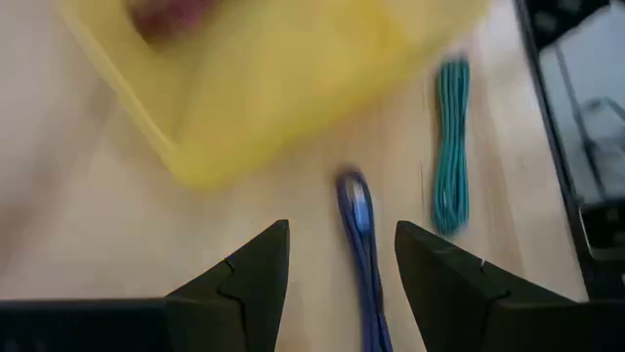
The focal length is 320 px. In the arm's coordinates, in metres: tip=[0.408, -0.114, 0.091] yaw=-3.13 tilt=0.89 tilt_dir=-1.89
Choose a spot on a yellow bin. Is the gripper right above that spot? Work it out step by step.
Yellow bin: at (283, 88)
Going straight down, the gripper lands at: (280, 274)
Gap right in the image ≈ -0.007 m
Gap up in the image ≈ 0.126 m
Image right, in the arm's axes = (cos(yaw), sin(yaw)) = (cos(-3.13), sin(-3.13)) = (-1.000, -0.012)
Image up, in the arm's axes = (-sin(yaw), cos(yaw)) = (0.012, -1.000)
Move = gap right * image right + gap up * image up = -0.007 * (-1.000, -0.012) + 0.126 * (0.012, -1.000) = (0.009, -0.126) m
Goal = tip + move = (0.408, -0.114) + (0.009, -0.126) = (0.417, -0.240) m
Distance to move = sqrt(0.009^2 + (-0.126)^2) = 0.126 m
Lined up (within 0.02 m)? 0.126 >= 0.02, so no
